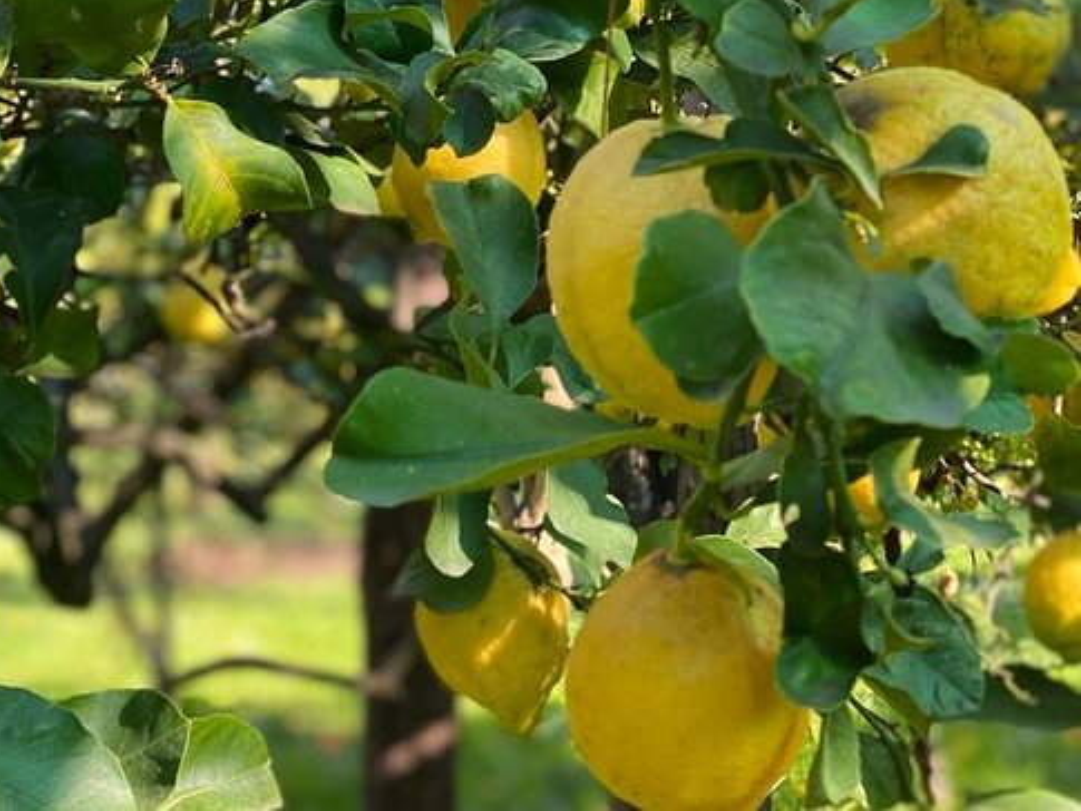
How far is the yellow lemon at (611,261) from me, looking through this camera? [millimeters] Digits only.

836

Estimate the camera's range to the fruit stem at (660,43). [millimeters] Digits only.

854

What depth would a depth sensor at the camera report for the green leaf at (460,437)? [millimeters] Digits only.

824

